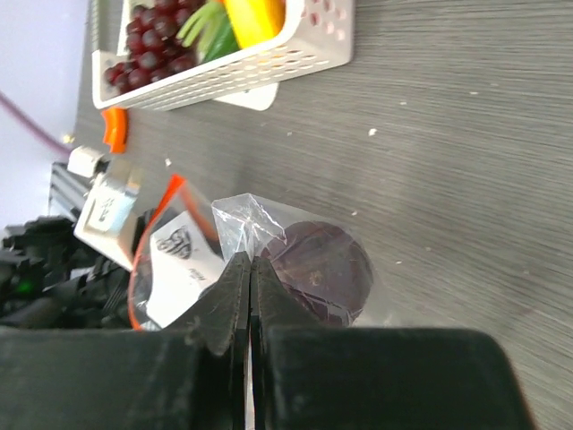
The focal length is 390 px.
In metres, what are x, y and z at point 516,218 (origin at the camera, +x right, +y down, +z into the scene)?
(0.133, 0.002, 0.234)

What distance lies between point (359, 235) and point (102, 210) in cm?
18.5

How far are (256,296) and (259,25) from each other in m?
0.259

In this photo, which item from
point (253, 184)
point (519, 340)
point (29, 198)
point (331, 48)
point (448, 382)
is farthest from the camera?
point (29, 198)

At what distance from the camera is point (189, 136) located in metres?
0.443

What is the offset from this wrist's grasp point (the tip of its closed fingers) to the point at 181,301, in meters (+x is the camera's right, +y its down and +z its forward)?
(-0.059, 0.042, 0.113)

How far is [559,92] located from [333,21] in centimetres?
14.4

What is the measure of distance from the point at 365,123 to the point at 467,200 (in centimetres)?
9.2

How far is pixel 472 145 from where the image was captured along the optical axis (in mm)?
248

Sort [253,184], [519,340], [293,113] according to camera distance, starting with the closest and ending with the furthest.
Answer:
[519,340], [293,113], [253,184]

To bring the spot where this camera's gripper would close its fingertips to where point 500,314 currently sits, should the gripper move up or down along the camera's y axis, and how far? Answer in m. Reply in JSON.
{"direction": "down", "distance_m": 0.043}

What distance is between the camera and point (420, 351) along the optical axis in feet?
0.112

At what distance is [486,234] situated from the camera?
0.244 metres

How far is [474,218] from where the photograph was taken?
249mm

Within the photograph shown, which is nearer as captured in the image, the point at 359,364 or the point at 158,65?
the point at 359,364

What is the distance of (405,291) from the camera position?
0.914 ft

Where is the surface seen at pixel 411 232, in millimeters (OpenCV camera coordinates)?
(86, 12, 275)

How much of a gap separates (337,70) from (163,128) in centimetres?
26.0

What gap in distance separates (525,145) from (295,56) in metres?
0.155

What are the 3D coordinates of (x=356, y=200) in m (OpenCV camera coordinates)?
(0.053, -0.011, 0.302)

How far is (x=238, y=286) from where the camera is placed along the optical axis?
10.5 cm

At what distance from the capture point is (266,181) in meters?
0.364

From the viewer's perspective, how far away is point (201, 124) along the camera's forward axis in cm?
42.7

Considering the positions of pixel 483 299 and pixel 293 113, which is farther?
pixel 293 113

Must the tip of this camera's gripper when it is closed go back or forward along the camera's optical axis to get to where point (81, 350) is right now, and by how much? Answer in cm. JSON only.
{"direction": "back", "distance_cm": 11.7}

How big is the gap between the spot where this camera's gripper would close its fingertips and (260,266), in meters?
0.026

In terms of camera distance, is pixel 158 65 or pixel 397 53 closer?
pixel 397 53
